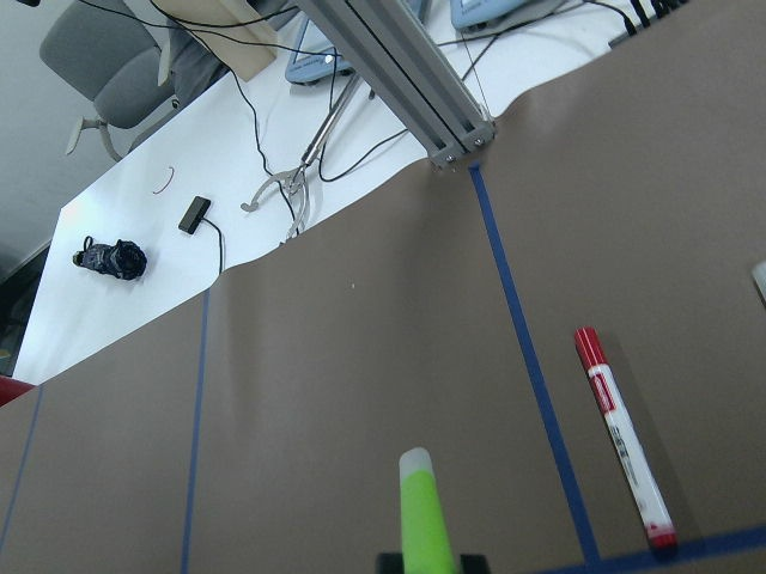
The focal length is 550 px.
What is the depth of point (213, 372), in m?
0.66
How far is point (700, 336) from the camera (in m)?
0.37
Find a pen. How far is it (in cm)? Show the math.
Location: (658, 525)
Endpoints: (579, 328), (667, 549)
Apparent size = sqrt((667 - 579)**2 + (549 - 328)**2) = 238 px
Real size ~ 15.1 cm
Depth = focal length * real size / apparent size = 550 * 15.1 / 238 = 34.9 cm
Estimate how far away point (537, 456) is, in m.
0.40
